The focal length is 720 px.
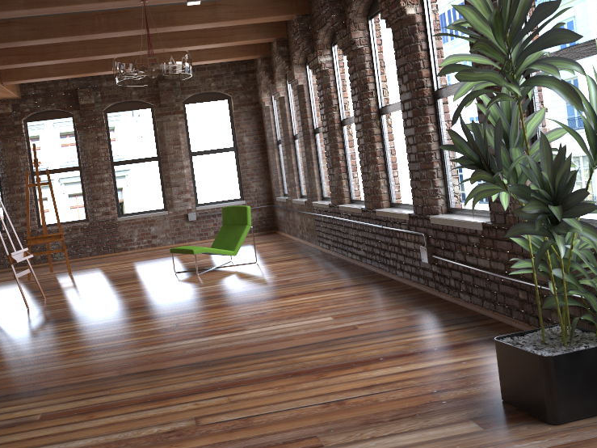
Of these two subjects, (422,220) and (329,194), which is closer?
(422,220)

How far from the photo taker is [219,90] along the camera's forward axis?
13483 mm

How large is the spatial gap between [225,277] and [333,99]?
8.46 feet

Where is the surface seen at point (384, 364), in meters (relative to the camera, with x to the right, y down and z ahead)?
(0.52, 0.85, 4.43)

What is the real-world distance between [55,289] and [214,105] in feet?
17.8

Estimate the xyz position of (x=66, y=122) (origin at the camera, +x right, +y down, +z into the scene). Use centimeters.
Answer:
(-435, -190, 1315)

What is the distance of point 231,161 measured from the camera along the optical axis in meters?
13.8

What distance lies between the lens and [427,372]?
13.7 ft

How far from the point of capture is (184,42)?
32.9 ft

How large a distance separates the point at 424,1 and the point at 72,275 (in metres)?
7.24

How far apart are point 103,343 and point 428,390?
3.09 metres

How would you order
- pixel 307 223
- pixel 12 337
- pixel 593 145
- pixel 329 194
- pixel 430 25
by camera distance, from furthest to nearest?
pixel 307 223, pixel 329 194, pixel 12 337, pixel 430 25, pixel 593 145

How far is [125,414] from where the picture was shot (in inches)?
159

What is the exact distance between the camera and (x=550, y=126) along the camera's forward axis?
450 centimetres

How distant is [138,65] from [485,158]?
4.40m

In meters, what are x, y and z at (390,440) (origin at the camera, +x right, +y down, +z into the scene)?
(0.41, 0.96, 3.28)

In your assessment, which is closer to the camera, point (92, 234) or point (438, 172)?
point (438, 172)

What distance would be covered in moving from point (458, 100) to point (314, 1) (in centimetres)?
355

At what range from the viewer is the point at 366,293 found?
6.73 metres

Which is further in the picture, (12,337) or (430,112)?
(12,337)

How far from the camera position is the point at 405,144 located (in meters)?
6.96

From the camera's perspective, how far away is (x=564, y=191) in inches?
125

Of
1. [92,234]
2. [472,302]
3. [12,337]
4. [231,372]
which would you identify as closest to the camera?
[231,372]
